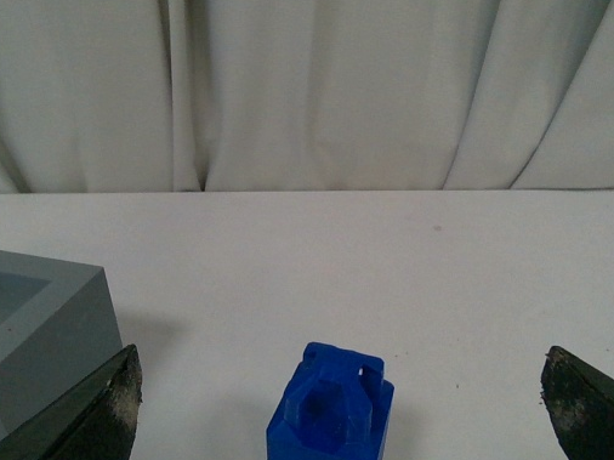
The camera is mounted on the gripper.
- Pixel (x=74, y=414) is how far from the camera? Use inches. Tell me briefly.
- Along the camera's viewing axis, pixel (x=74, y=414) is 2.9 in out.
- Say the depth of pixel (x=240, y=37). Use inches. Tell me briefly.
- Looking through the camera, pixel (x=240, y=37) is about 18.6 in away.
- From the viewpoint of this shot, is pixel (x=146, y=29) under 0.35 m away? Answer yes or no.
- No.
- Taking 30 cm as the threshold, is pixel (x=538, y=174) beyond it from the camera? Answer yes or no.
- Yes.
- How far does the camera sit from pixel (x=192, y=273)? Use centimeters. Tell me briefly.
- Pixel (x=192, y=273) lies at roughly 43.2 cm from the camera.
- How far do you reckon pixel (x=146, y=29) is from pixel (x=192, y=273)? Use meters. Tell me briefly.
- Measured point to point, pixel (x=146, y=29) and pixel (x=192, y=273) are 0.239 m apart.
